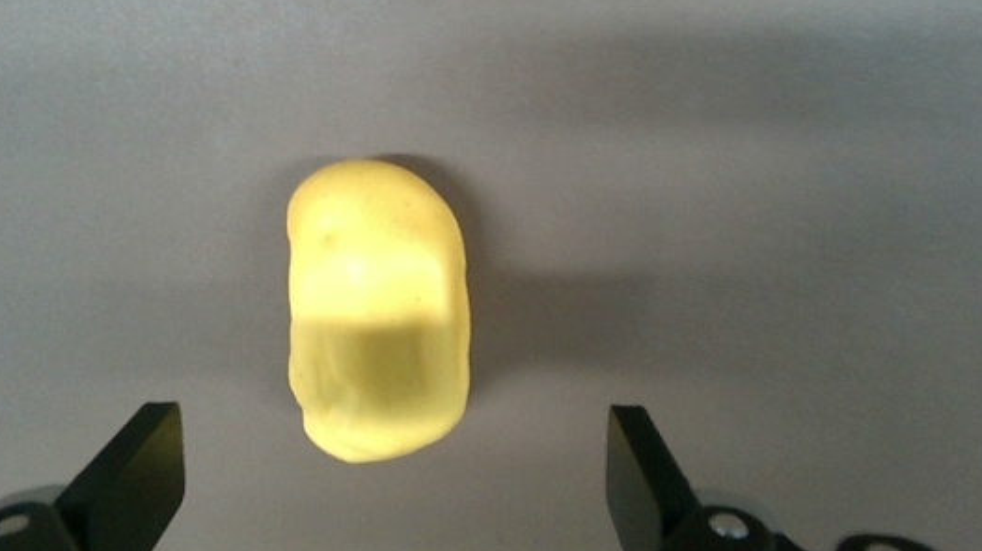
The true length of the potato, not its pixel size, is 3.4 in.
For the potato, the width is 2.0 in.
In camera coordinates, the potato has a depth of 7.9 in.
